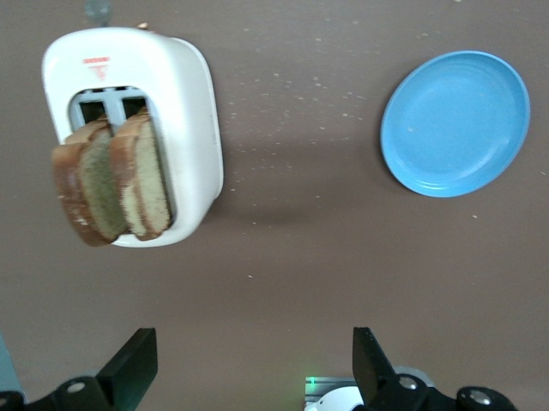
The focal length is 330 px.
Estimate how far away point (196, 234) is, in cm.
54.3
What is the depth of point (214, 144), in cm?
44.9
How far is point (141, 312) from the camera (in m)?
0.60
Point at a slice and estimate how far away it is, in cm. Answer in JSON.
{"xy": [134, 153], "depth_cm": 26.7}
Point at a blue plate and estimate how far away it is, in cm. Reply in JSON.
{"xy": [456, 117], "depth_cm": 46.3}
